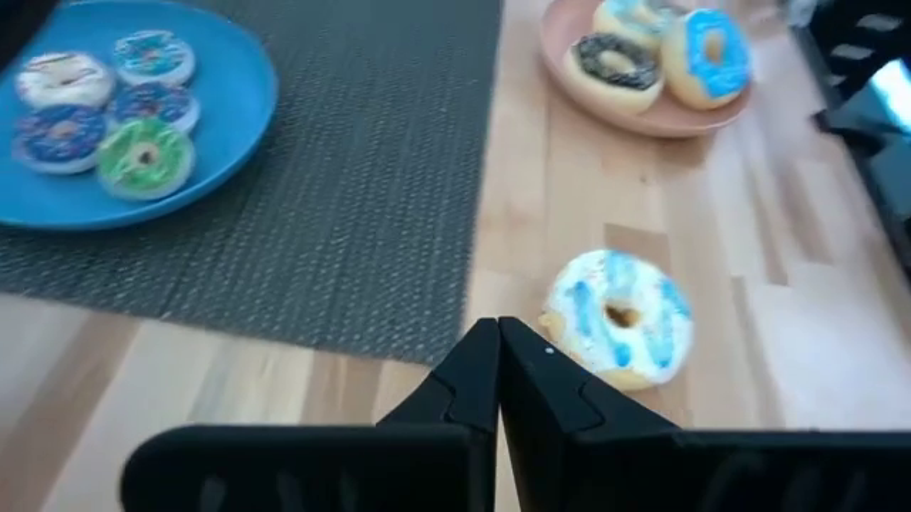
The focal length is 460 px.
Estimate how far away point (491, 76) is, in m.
0.380
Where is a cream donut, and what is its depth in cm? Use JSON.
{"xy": [615, 319], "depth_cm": 26.2}
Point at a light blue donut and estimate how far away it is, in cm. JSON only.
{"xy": [722, 77], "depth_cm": 36.7}
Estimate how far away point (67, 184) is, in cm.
26.5
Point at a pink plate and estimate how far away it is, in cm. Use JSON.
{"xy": [669, 120], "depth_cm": 37.3}
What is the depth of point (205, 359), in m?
0.232
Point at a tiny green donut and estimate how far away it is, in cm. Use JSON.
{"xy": [147, 158], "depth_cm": 26.0}
